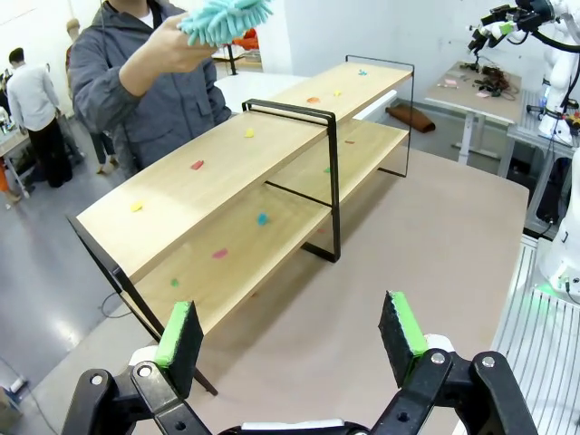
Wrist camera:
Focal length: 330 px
Operator: Distance from camera: which is greater, point (323, 13) or point (18, 195)?
Robot: point (18, 195)
Operator: Compute the depth of point (477, 101) in camera coordinates. No need to be exact.
Robot: around 1.7 m
Operator: Which one is closer to the lens, point (538, 120) or point (450, 112), in this image?
Robot: point (538, 120)
Operator: What's the distance to point (87, 183) from the camera position? No need to be exact.
Robot: around 2.9 m
Operator: Give me the range from the camera to point (58, 47). No need to be exact.
Robot: around 2.9 m
Operator: how far point (450, 112) from point (538, 120)
No need to be exact.
Robot: around 1.8 m
